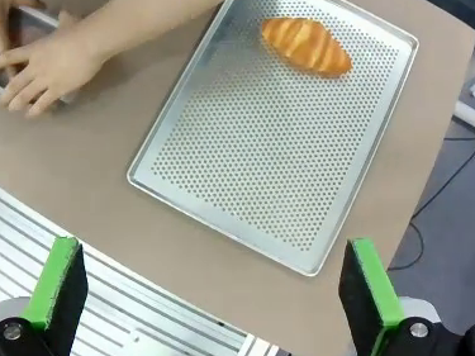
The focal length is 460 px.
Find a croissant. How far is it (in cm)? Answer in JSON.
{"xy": [305, 43], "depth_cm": 64.3}
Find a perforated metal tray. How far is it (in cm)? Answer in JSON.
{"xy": [257, 147], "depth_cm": 66.1}
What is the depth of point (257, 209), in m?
0.642
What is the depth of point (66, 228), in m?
0.642
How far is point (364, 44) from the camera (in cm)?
69.0
